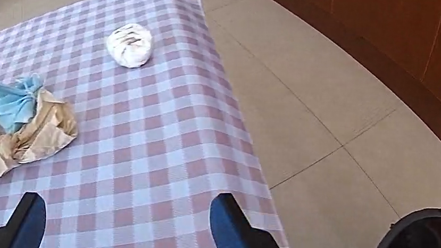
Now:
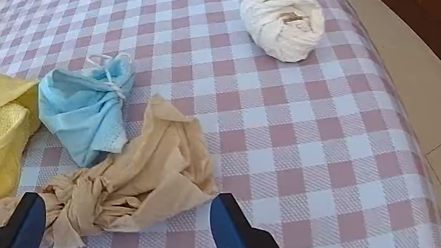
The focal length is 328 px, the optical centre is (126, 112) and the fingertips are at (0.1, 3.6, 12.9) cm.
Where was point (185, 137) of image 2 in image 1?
[61, 110]
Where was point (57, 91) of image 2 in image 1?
out of view
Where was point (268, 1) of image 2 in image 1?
[118, 32]
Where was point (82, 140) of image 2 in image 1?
[9, 120]
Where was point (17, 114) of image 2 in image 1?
out of view
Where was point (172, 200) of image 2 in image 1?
[49, 139]
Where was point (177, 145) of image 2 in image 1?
[54, 113]
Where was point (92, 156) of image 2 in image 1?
[14, 127]
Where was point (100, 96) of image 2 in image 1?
[20, 97]
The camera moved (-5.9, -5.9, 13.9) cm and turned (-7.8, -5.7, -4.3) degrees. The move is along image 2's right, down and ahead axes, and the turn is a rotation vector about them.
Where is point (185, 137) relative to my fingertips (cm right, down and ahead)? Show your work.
Match in image 1: (61, 110)
Lens distortion: small
With the camera's turn undone = (61, 110) rotated by (7.8, 5.7, 4.3) degrees = (96, 62)
Shift in x = 96 - 185 = -89 px
Pixels from centre = 96 - 126 = -30 px
Depth = (focal length * move right - pixels from centre * move ahead) / shift = (328 * (-5.9) - (-30) * 13.9) / (-89) = (-1935.2 - (-417)) / (-89) = -1518.2 / (-89) = 17.1 cm
Right of the camera = (x - centre x) * depth / focal length = (185 - 126) * 17.1 / 328 = 3.1 cm
Down from the camera = (y - centre y) * depth / focal length = (137 - 112) * 17.1 / 328 = 1.3 cm
From the fingertips = (right, down, depth) - fingertips = (3.1, 1.3, 17.1) - (0.1, 3.6, 12.9) = (3.0, -2.3, 4.2) cm
Is that point where the fingertips would close? no
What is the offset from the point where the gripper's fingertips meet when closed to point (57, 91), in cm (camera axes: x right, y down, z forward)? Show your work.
Match in image 1: out of view, so can't triangulate
Depth: about 18.3 cm
Right of the camera = (x - centre x) * depth / focal length = (57 - 126) * 18.3 / 328 = -3.8 cm
Down from the camera = (y - centre y) * depth / focal length = (91 - 112) * 18.3 / 328 = -1.2 cm
From the fingertips = (right, down, depth) - fingertips = (-3.8, -1.2, 18.3) - (0.1, 3.6, 12.9) = (-3.9, -4.8, 5.4) cm
Is that point where the fingertips would close? no
